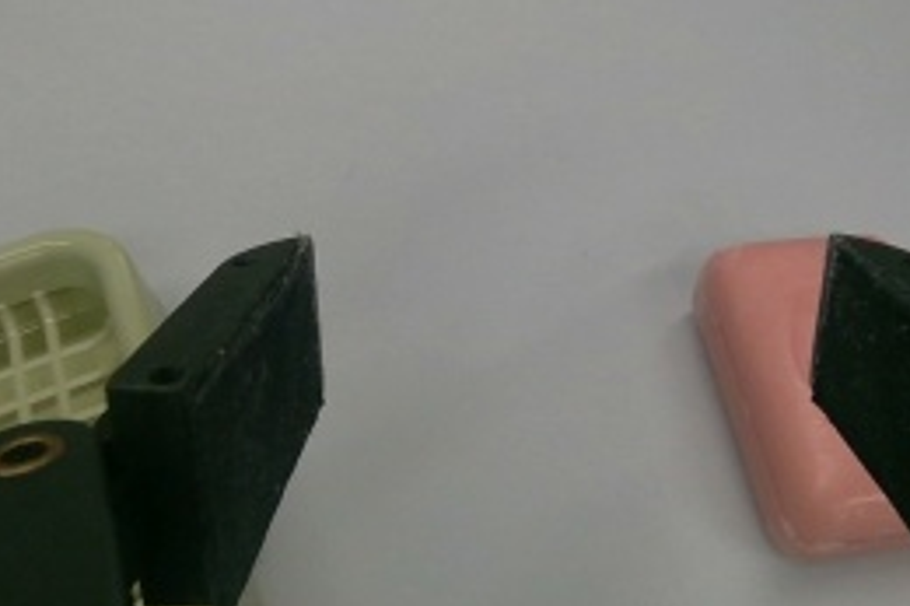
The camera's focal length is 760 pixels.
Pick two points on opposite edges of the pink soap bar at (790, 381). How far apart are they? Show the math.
Actual size ≈ 7.5 cm
Opposite edges: (751, 246), (841, 552)
Size in the image = sqrt((841 - 751)^2 + (552 - 246)^2) = 319 px
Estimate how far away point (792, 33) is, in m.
0.300
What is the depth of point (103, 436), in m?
0.068
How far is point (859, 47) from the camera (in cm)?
29.6
